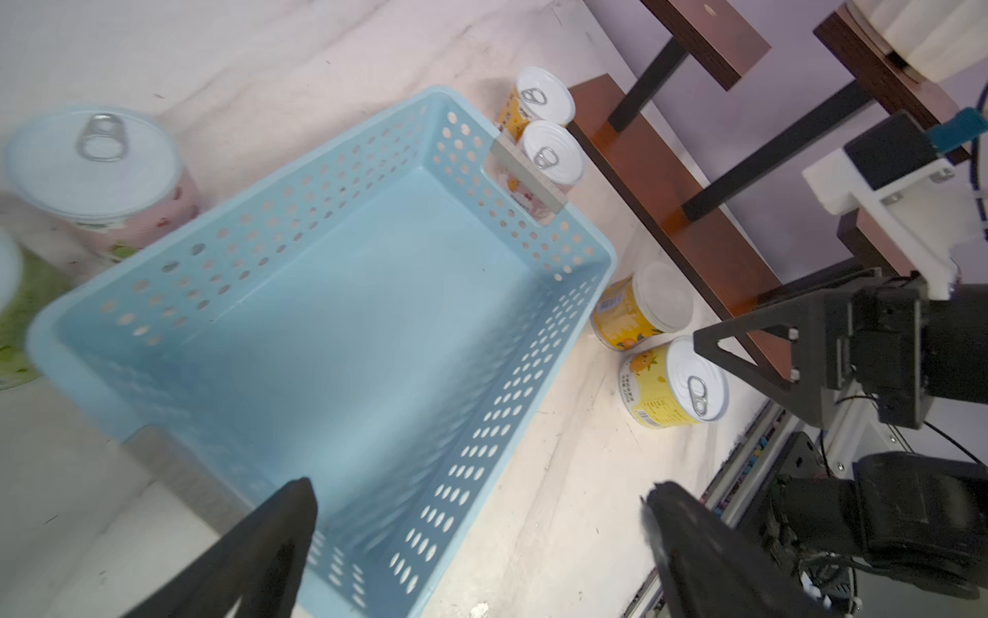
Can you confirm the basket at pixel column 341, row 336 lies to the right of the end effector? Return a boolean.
false
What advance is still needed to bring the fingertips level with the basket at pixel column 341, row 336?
around 169 mm
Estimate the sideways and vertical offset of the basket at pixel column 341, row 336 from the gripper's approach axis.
left 112 mm / down 55 mm
